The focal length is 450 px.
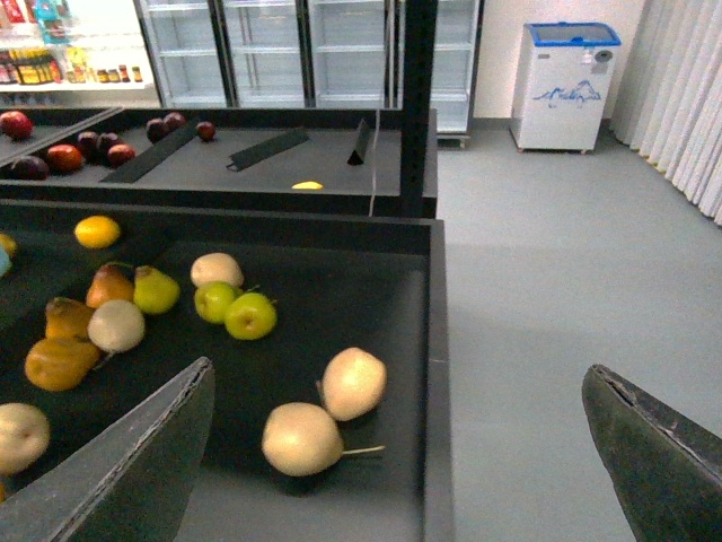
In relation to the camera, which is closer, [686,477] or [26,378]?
[686,477]

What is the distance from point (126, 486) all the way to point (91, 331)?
70.0 cm

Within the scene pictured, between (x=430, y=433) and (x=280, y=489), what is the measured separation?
0.176 metres

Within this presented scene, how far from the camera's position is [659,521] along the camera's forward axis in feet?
0.257

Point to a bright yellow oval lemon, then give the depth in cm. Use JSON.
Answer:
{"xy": [98, 230], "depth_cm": 93.6}

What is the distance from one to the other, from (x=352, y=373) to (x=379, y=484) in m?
0.131

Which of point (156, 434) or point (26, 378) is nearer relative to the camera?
point (156, 434)

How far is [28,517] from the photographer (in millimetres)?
59

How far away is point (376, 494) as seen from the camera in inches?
19.26

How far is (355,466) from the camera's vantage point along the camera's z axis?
514mm

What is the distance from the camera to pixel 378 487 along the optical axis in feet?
1.621

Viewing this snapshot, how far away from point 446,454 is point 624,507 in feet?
1.294

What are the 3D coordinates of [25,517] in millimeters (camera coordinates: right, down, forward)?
(-44, 32, 59)

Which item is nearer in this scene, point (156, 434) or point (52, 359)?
point (156, 434)

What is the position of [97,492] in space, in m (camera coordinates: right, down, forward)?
(-0.037, 0.031, 0.063)

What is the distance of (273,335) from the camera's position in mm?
714

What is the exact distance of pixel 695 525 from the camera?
7.1 centimetres

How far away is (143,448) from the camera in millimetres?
72
